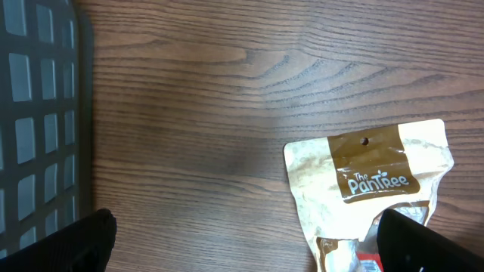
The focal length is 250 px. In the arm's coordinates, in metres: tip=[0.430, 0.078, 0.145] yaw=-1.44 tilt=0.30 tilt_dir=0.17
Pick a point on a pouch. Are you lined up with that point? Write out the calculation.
Pouch: at (363, 177)
Going straight down, the gripper lands at: (244, 146)
Offset right in the image ≈ 0.123 m
Offset up in the image ≈ -0.031 m
Image right, in the arm's axes = (cos(yaw), sin(yaw)) = (cos(-1.44), sin(-1.44)) = (0.130, -0.991)
Image up, in the arm's axes = (-sin(yaw), cos(yaw)) = (0.991, 0.130)
Move = offset right × image right + offset up × image up = 0.123 × (0.130, -0.991) + (-0.031) × (0.991, 0.130) = (-0.015, -0.126) m
Goal = tip + move = (0.430, 0.078) + (-0.015, -0.126) = (0.415, -0.048) m
Length of the move = √((-0.015)² + (-0.126)²) = 0.127 m
Lined up (within 0.02 m)? 0.127 ≥ 0.02, so no
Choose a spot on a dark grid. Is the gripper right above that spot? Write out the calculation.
Dark grid: at (34, 113)
Going straight down, the gripper lands at: (244, 146)
Offset right in the image ≈ -0.127 m
Offset up in the image ≈ 0.038 m
Image right, in the arm's axes = (cos(yaw), sin(yaw)) = (cos(-1.44), sin(-1.44)) = (0.130, -0.991)
Image up, in the arm's axes = (-sin(yaw), cos(yaw)) = (0.991, 0.130)
Move = offset right × image right + offset up × image up = -0.127 × (0.130, -0.991) + 0.038 × (0.991, 0.130) = (0.021, 0.131) m
Goal = tip + move = (0.430, 0.078) + (0.021, 0.131) = (0.451, 0.209) m
Length of the move = √(0.021² + 0.131²) = 0.133 m
Lined up (within 0.02 m)? 0.133 ≥ 0.02, so no
